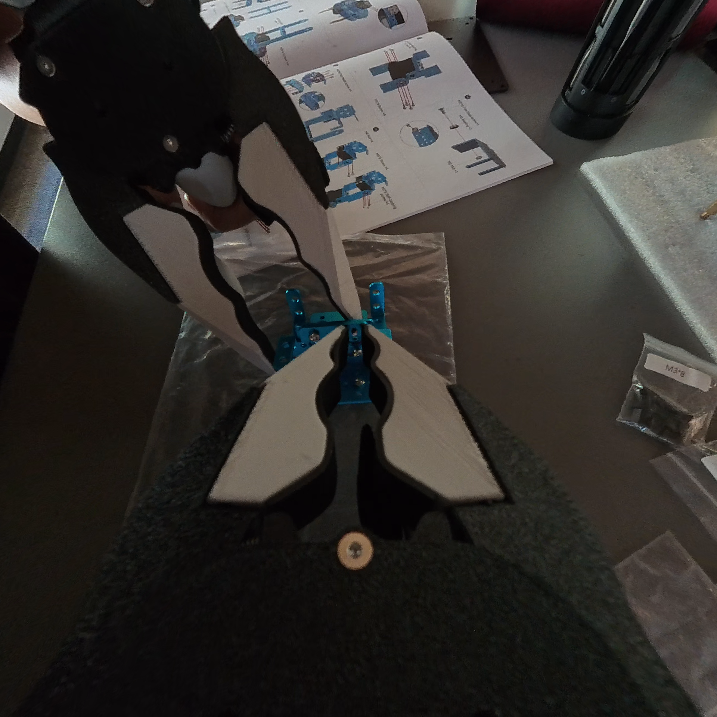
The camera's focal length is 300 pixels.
Which is nearer in depth, the bracket located at (354, 372) or the dark cylindrical bottle located at (616, 70)?
A: the bracket
B: the dark cylindrical bottle
-> A: the bracket
How much farther from the camera is the spot at (445, 119) than the spot at (41, 16)?
A: 158 mm
B: 268 mm
-> A: 158 mm
Where along the depth axis is the open instruction booklet located at (427, 124), counting from the camera?
A: 1141 mm
B: 261 mm
C: 546 mm
D: 125 mm
-> B: 261 mm
Say how far the spot at (527, 39) is from the bracket located at (354, 372).
A: 608 mm
B: 391 mm
-> B: 391 mm
depth of the spot at (149, 246)
A: 274 mm
B: 134 mm
-> B: 134 mm
How far do you reckon the dark cylindrical bottle located at (616, 70) is from the open instruction booklet located at (427, 124)?
A: 63 mm
B: 130 mm
C: 269 mm
D: 30 mm
-> B: 130 mm
distance the spot at (393, 143) and the spot at (463, 90)
A: 91 mm
B: 146 mm
-> A: 91 mm
